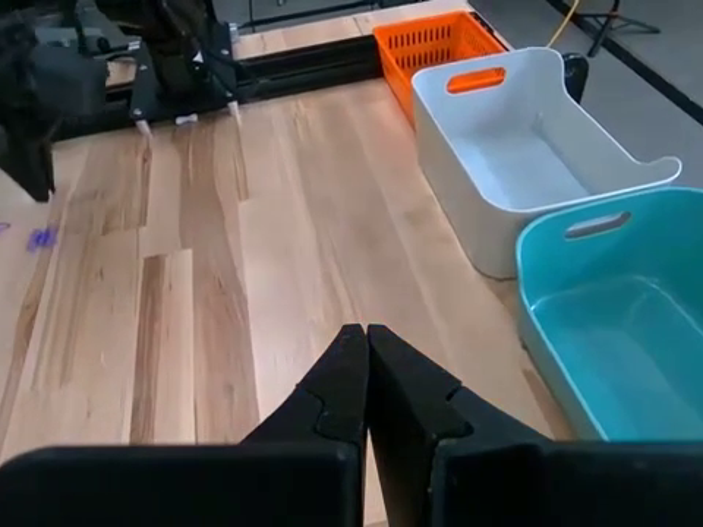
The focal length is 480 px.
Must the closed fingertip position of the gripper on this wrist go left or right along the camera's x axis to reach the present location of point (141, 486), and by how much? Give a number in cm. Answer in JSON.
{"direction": "left", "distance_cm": 2.0}

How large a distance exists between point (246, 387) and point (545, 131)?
1.192ft

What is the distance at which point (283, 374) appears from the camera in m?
0.333

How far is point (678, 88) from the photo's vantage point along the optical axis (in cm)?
199.1

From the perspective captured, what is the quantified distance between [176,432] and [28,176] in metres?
0.263

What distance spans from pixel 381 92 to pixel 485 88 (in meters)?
0.142

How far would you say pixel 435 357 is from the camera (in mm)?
335

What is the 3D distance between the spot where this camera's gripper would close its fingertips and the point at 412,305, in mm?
258

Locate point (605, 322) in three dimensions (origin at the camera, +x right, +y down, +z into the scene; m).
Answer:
(0.179, 0.042, 0.344)

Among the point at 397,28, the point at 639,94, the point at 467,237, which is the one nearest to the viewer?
the point at 467,237

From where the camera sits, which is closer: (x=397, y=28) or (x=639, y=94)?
(x=397, y=28)

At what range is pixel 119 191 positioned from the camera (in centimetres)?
47.2

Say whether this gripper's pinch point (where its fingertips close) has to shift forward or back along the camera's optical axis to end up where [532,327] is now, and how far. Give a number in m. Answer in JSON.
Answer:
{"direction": "forward", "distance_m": 0.186}

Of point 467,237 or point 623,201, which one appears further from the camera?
point 467,237

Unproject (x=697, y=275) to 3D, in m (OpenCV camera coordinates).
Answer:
(0.234, 0.008, 0.331)

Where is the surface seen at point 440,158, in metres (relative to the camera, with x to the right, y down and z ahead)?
(0.071, -0.085, 0.389)

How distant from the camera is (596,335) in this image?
33.8 centimetres

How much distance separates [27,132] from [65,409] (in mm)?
220

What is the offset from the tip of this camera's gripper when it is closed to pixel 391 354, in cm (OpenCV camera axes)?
(0.3, -0.2, -2.3)

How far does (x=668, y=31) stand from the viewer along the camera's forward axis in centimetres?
230.6

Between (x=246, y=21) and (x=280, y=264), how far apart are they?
277.0 centimetres

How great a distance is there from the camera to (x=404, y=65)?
1.882ft

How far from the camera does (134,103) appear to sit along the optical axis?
1.749 feet

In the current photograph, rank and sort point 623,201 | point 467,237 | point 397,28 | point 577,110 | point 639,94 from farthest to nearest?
point 639,94 > point 397,28 > point 577,110 > point 467,237 > point 623,201

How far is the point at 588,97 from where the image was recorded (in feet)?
6.564

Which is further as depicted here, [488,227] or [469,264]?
[469,264]

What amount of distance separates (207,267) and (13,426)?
0.179 meters
